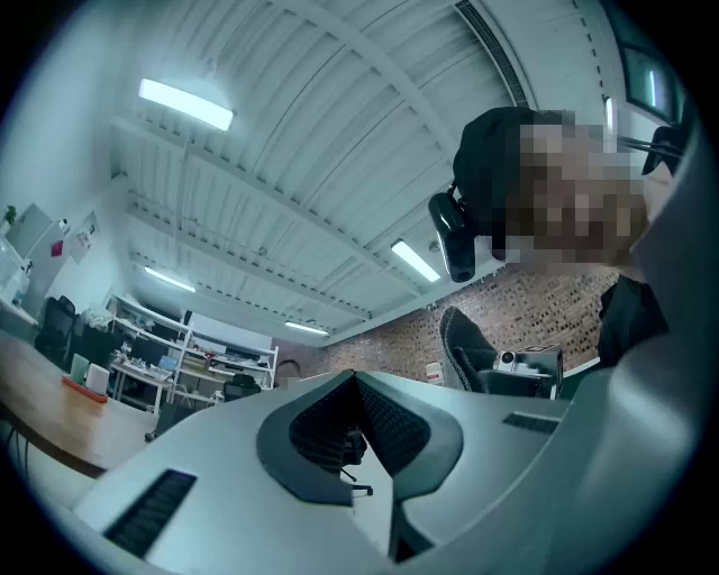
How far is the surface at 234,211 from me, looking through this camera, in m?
1.850 meters

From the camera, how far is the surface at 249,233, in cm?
215.9 centimeters

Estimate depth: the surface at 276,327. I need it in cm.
436.2 centimeters

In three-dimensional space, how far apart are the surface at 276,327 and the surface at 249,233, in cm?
300.4 centimeters

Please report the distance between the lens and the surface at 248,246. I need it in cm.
236.0 centimeters

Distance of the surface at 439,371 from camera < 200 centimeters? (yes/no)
no

